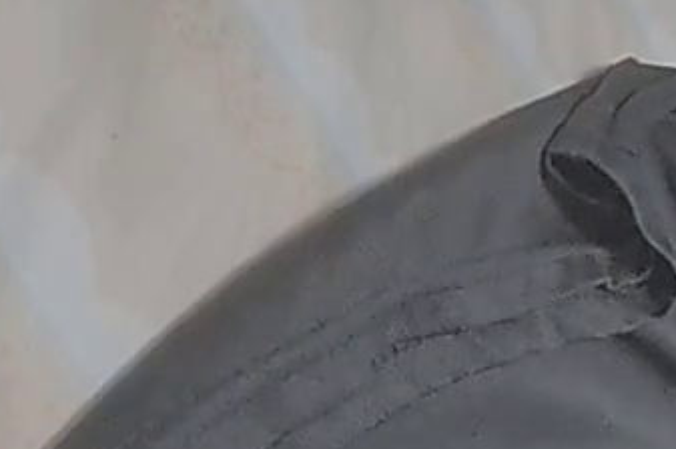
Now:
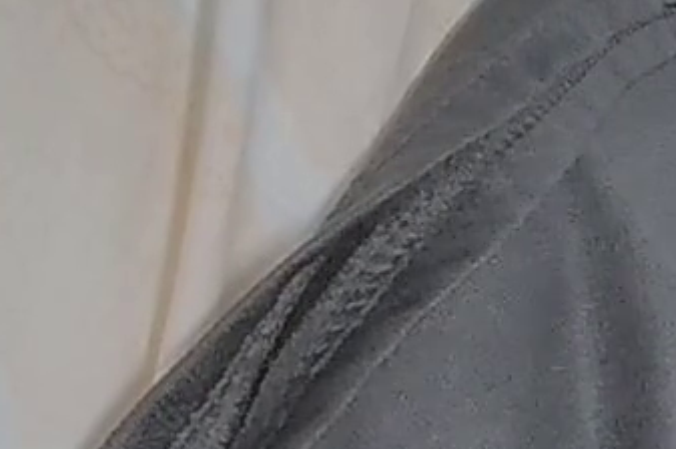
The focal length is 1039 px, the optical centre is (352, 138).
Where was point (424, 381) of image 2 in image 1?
out of view
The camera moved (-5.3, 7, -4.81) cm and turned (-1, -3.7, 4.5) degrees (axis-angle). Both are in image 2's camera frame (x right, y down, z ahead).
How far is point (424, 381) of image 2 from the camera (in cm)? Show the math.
Same point in image 1: out of view, so can't triangulate
Depth ≈ 16.4 cm
